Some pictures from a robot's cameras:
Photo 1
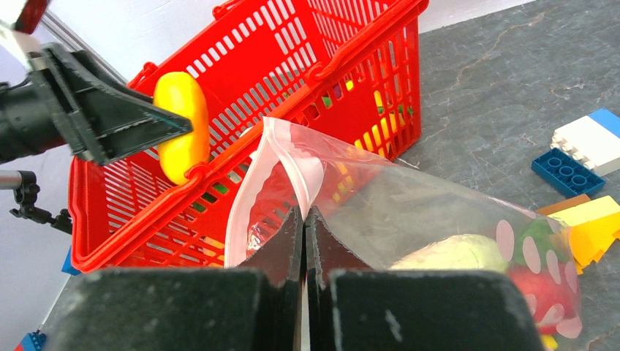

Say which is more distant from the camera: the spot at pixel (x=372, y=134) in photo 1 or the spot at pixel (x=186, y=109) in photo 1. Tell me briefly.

The spot at pixel (x=372, y=134) in photo 1.

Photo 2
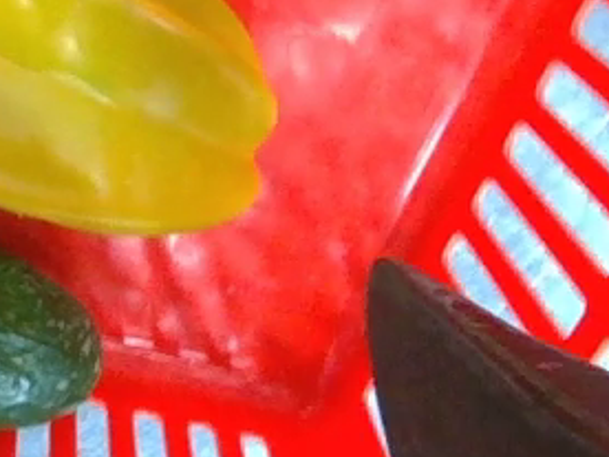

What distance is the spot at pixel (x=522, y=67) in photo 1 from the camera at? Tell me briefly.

Close to 0.490 metres.

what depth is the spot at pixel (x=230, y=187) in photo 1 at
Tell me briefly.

Around 0.322 metres.

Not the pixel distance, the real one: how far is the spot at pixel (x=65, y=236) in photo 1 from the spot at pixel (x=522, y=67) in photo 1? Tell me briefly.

It's about 1.023 metres.

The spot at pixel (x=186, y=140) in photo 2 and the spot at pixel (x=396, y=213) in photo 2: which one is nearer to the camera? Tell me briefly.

Pretty sure it's the spot at pixel (x=186, y=140) in photo 2.

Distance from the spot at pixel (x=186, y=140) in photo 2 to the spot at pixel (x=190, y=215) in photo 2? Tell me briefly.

About 0.015 metres.

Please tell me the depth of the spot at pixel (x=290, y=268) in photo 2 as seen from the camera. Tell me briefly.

Its depth is about 0.242 metres.

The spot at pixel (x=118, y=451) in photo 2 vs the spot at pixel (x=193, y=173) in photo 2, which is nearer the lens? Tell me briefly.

The spot at pixel (x=193, y=173) in photo 2 is closer to the camera.

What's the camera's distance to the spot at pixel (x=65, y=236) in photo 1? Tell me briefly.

The spot at pixel (x=65, y=236) in photo 1 sits about 0.768 metres away.

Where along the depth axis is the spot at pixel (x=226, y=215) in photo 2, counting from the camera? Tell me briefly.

It's 0.180 metres away.

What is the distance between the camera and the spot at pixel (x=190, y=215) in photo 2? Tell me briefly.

Roughly 0.175 metres.

